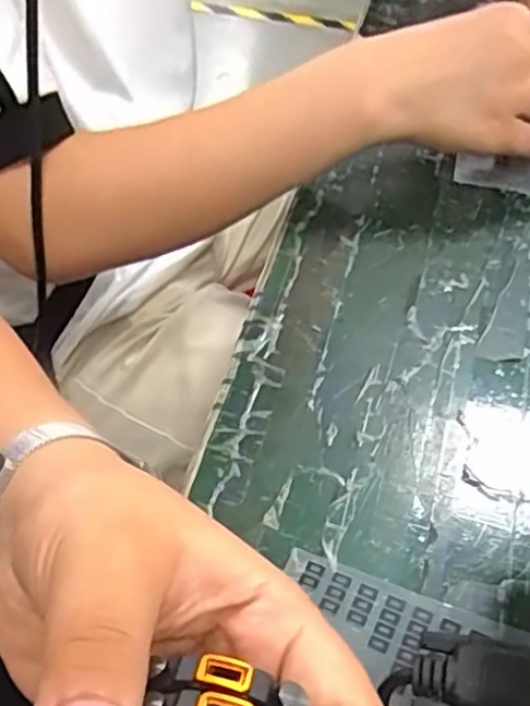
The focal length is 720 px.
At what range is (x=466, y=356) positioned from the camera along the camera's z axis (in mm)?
375

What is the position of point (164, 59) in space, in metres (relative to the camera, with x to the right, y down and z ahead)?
(-0.083, -0.235, 0.690)

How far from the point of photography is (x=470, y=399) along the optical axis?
35.4 cm

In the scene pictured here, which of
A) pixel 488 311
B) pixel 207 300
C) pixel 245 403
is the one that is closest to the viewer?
pixel 245 403

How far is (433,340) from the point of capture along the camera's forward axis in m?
0.38

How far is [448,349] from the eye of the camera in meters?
0.38

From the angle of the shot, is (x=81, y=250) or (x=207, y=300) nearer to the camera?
(x=81, y=250)

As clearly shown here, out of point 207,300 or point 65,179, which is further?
point 207,300

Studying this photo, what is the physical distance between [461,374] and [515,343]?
1.45 inches

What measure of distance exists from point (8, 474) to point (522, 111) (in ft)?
1.17

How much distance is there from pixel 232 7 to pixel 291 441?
8.541 ft

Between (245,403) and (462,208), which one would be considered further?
(462,208)

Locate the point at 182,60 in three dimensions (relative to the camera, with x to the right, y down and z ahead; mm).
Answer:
(-69, -240, 705)

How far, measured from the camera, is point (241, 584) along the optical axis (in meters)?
0.17

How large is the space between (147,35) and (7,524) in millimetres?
573

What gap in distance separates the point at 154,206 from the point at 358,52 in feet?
0.46

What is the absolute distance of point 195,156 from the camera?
1.456 ft

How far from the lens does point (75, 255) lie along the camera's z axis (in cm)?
46.4

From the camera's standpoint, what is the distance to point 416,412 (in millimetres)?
350

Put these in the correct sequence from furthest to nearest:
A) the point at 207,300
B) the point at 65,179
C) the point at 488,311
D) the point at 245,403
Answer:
the point at 207,300
the point at 65,179
the point at 488,311
the point at 245,403

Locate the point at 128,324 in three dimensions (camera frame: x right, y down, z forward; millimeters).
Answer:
(-115, -18, 639)

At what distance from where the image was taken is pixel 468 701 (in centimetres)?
19.2

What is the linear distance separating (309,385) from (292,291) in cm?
6.6
